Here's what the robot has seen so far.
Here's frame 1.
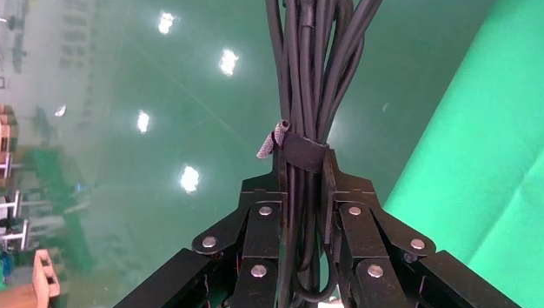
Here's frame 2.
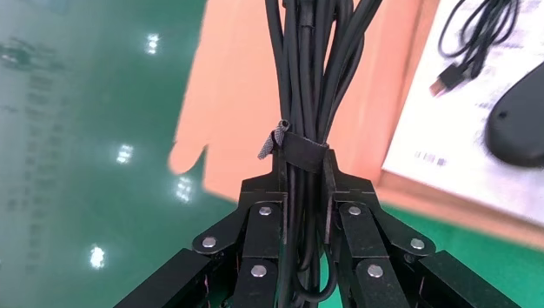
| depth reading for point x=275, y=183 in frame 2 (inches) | 6 |
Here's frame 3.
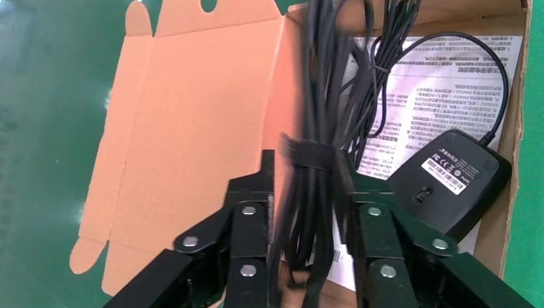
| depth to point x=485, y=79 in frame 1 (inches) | 15 |
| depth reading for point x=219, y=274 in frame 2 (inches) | 4 |
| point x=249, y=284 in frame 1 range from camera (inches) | 4 |
